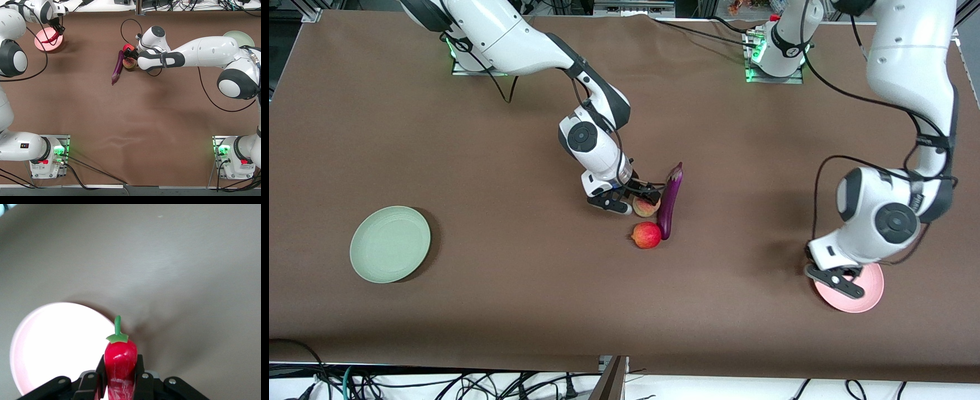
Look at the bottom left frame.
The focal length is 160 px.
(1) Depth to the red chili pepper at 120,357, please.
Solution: 13 cm.
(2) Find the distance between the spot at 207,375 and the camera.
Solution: 24 cm.
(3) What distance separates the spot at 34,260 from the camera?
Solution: 26 cm.
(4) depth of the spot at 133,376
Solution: 13 cm.
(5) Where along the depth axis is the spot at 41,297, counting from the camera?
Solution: 26 cm.
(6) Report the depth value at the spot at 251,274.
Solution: 22 cm.
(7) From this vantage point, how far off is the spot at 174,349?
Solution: 24 cm.
